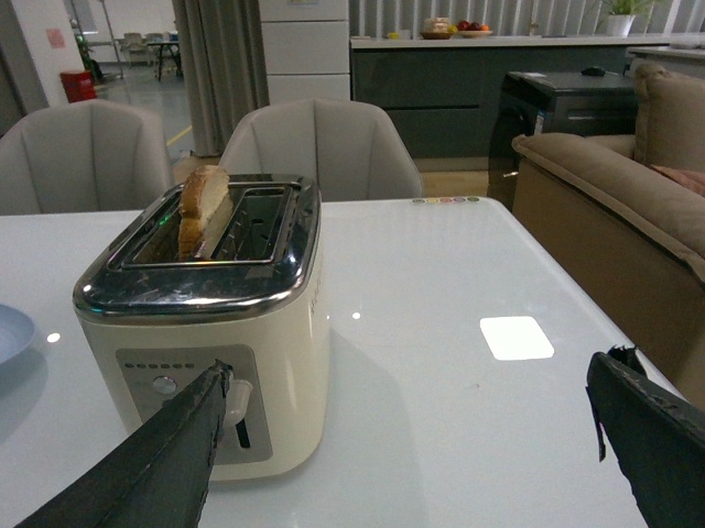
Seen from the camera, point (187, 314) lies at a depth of 24.6 centimetres.
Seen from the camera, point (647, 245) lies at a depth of 105.4 centimetres.
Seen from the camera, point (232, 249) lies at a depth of 35.4 centimetres.
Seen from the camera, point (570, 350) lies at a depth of 49.5 centimetres.
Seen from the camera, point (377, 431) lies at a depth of 40.4 centimetres.
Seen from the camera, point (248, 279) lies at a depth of 26.7 centimetres.
